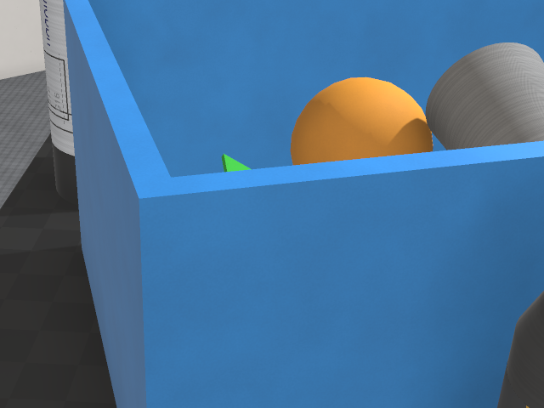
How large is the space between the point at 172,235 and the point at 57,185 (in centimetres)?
37.6

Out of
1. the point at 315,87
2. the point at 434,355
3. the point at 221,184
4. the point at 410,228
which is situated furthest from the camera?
the point at 315,87

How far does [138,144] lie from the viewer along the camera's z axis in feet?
0.952

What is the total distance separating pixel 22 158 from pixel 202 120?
2085 mm

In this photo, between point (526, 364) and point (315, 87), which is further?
point (315, 87)

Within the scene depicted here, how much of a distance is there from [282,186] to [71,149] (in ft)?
1.141

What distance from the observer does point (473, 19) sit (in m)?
0.548

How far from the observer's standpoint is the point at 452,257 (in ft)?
1.002

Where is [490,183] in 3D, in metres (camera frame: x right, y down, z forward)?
(0.079, -0.007, 0.295)

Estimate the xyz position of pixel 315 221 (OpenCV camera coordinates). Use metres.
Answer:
(0.015, 0.006, 0.279)

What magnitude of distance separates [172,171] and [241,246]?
10.43 inches

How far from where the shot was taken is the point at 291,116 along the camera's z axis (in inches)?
21.24

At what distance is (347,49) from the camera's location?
0.530m

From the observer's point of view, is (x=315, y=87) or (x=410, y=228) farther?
(x=315, y=87)

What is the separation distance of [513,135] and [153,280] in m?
0.201

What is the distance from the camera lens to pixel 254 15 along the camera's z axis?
1.640ft

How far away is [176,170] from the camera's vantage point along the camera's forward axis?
53.2 centimetres

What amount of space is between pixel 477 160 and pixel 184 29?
251mm

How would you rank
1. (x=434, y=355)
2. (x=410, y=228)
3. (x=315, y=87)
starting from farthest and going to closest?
(x=315, y=87)
(x=434, y=355)
(x=410, y=228)

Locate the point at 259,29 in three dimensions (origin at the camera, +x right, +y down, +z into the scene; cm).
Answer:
(-0.8, -10.7, 50.5)

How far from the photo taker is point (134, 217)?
0.269 meters

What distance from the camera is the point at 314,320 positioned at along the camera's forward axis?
11.78 inches
